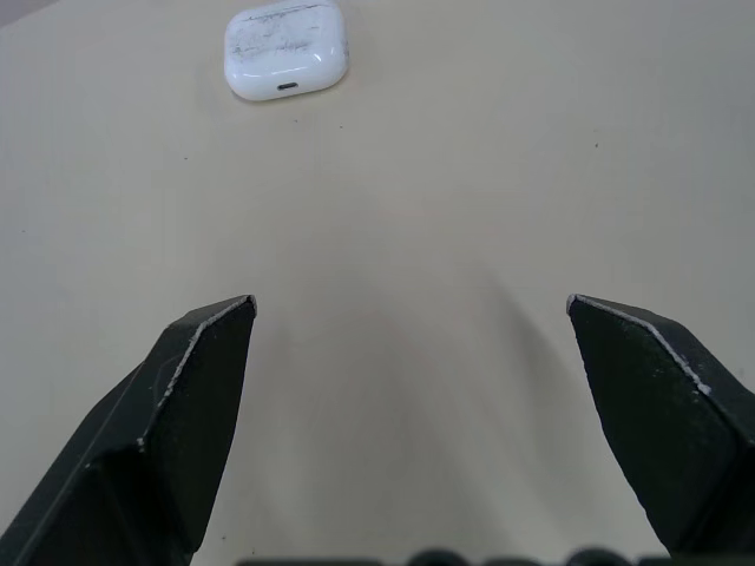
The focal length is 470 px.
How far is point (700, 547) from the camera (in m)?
0.064
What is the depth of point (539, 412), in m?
0.121
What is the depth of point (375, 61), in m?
0.190
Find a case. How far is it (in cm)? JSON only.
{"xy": [287, 50], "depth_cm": 18.0}
